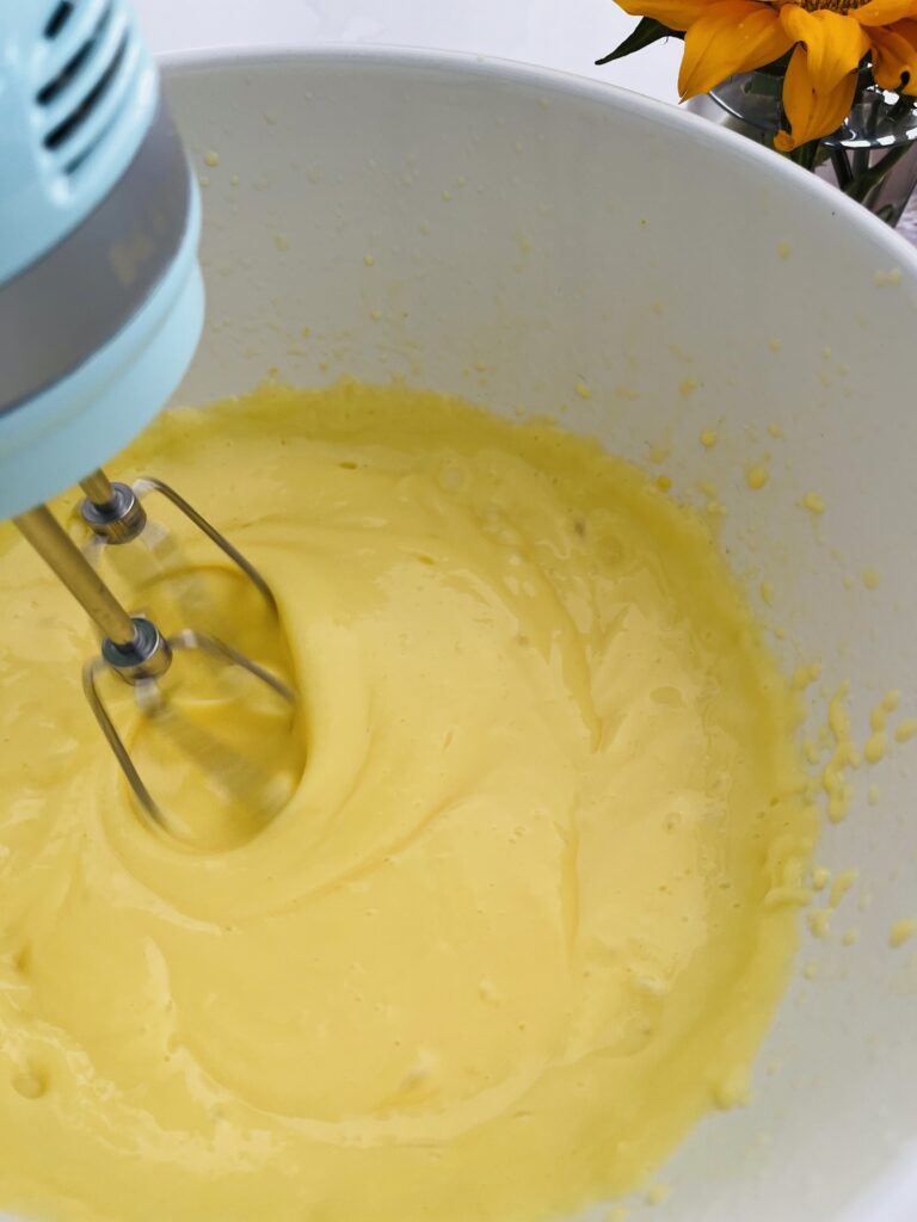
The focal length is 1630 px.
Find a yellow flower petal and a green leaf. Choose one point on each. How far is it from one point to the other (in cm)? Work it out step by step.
Yellow flower petal: pixel (812, 104), depth ≈ 60.0 cm
Green leaf: pixel (641, 39), depth ≈ 64.3 cm
Difference in the image plane ≈ 7.0 cm
Depth difference = 64.3 - 60.0 = 4.3 cm
Distance = √(difference in the image plane² + depth difference²) = √(7.0² + 4.3²) = 8.2 cm
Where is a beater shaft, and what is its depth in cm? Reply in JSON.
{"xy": [77, 574], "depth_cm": 53.0}
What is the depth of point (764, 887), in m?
0.628
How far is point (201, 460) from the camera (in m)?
0.793
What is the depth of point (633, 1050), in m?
0.606
